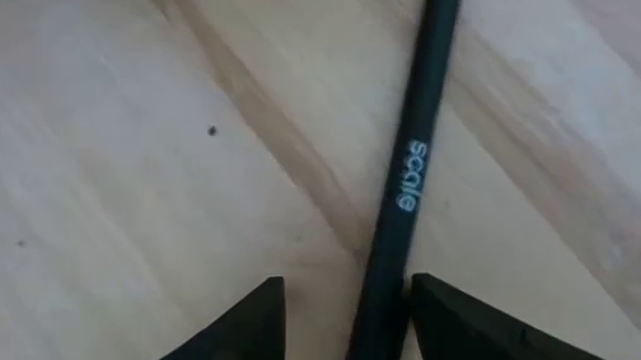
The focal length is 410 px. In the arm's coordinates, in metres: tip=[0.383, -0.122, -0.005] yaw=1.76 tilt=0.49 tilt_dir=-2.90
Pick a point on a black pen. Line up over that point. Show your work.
Black pen: at (398, 225)
Spot straight below the gripper: (345, 287)
Offset right in the image: about 0.014 m
Offset up in the image: about 0.017 m
Image right, in the arm's axes = (cos(yaw), sin(yaw)) = (cos(1.76), sin(1.76)) = (-0.188, 0.982)
Image up, in the arm's axes = (-sin(yaw), cos(yaw)) = (-0.982, -0.188)
Move = offset right * image right + offset up * image up = 0.014 * (-0.188, 0.982) + 0.017 * (-0.982, -0.188) = (-0.019, 0.011) m
Target = tip + move = (0.383, -0.122) + (-0.019, 0.011) = (0.364, -0.111) m
Length of the move = sqrt((-0.019)^2 + 0.011^2) = 0.022 m
Lined up to begin with (within 0.02 m)? 0.022 >= 0.02, so no
